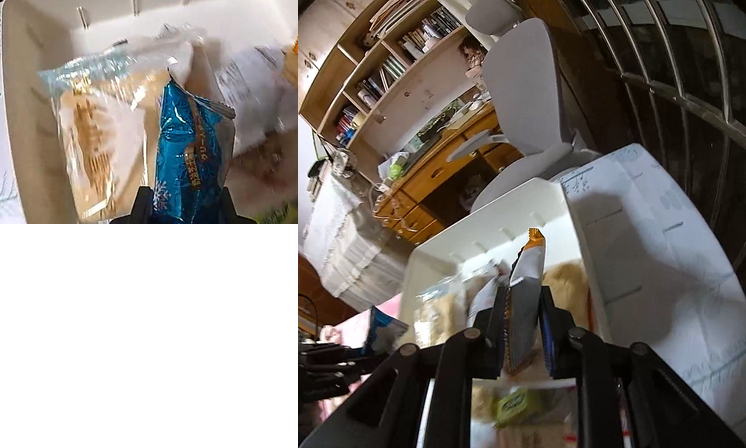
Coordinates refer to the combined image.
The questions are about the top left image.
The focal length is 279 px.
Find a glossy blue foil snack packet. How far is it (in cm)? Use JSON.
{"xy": [192, 163], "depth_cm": 9.7}
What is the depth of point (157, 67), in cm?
21.5
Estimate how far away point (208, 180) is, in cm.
9.8
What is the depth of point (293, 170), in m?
0.26
